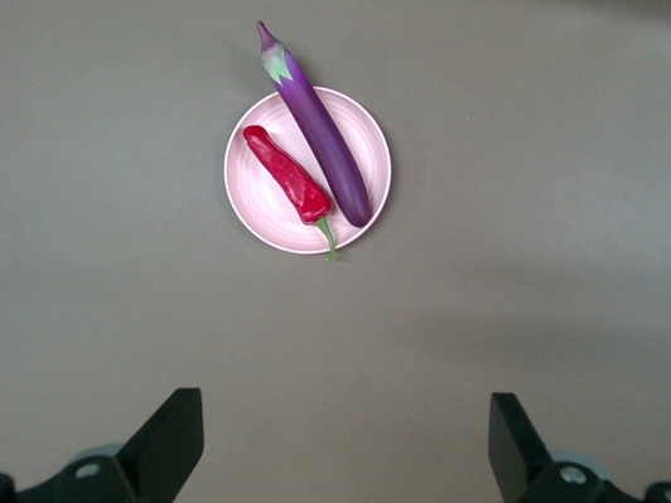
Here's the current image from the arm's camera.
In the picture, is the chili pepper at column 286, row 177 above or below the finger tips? above
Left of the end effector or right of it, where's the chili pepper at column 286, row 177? left
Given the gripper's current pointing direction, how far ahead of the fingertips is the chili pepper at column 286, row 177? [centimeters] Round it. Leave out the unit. 41
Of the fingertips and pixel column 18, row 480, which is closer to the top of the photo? the fingertips
